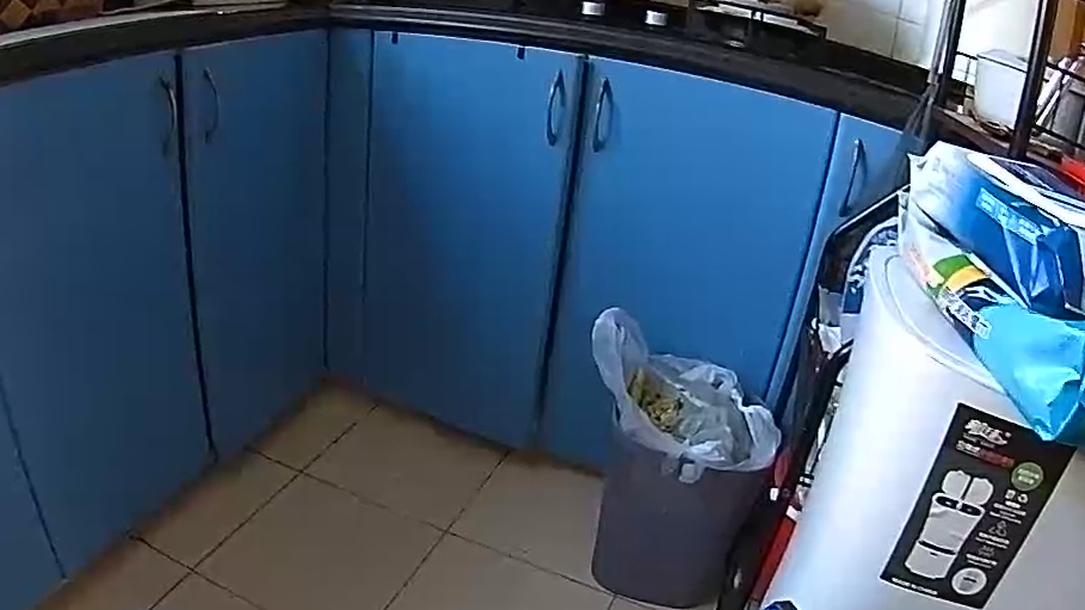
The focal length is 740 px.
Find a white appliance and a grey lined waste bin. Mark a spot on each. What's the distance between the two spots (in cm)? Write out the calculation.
White appliance: pixel (1012, 595), depth ≈ 36.5 cm
Grey lined waste bin: pixel (667, 530), depth ≈ 102.4 cm
Offset in the image plane ≈ 8.1 cm
Depth offset = 102.4 - 36.5 = 65.9 cm
Distance = √(offset in the image plane² + depth offset²) = √(8.1² + 65.9²) = 66.4 cm
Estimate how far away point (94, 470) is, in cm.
97.7
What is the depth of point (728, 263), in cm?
105.4
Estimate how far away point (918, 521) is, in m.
0.382
